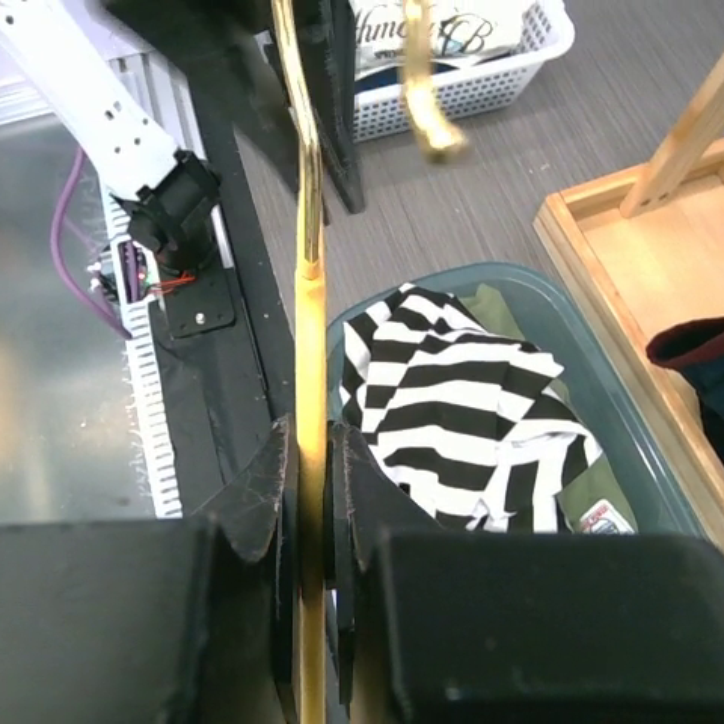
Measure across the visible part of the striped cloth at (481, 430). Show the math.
Actual size ≈ 21.3 cm
Edges: (344, 347), (569, 483)
Size in the image = √((569 - 344)² + (483 - 347)²) = 263 px
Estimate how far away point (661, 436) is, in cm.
54.4
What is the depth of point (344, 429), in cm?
13.0
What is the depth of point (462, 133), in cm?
69.8
